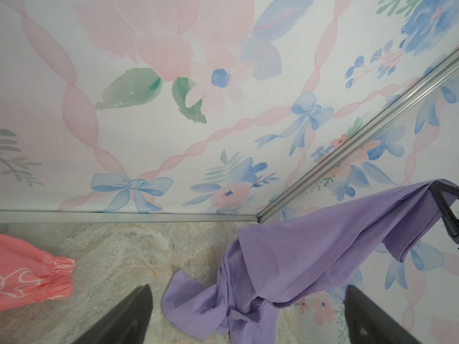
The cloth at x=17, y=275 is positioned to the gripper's left.
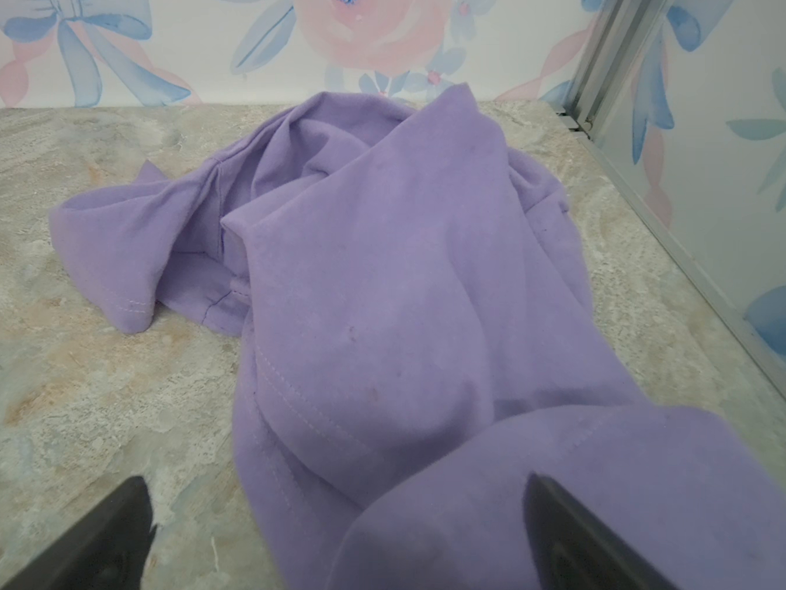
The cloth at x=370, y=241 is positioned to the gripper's right.
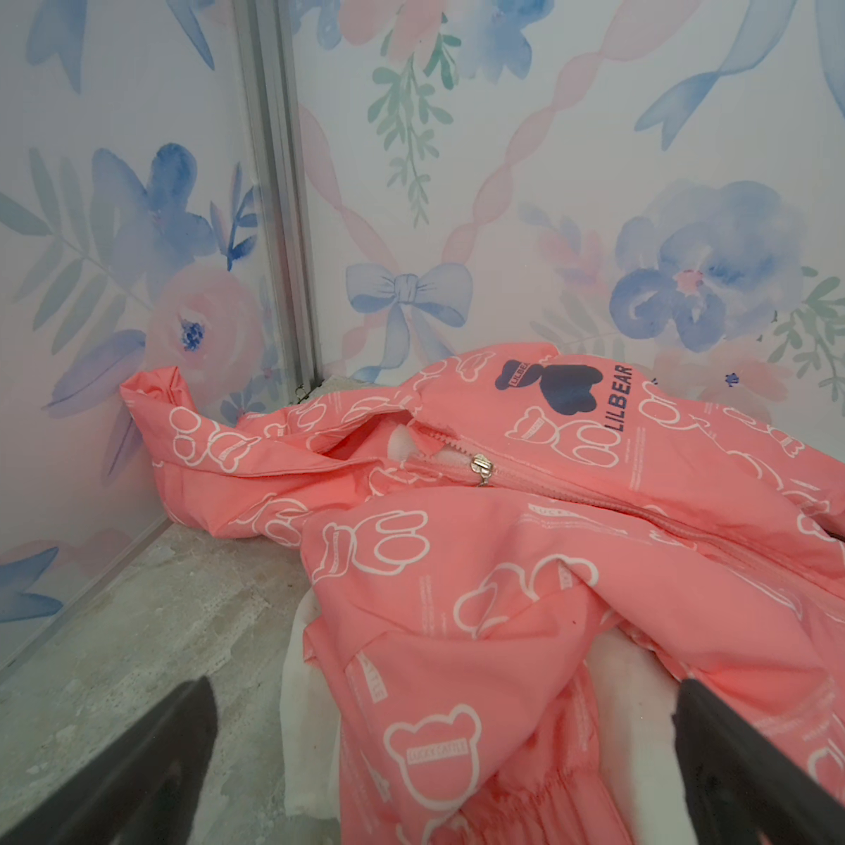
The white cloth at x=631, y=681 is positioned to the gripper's right.
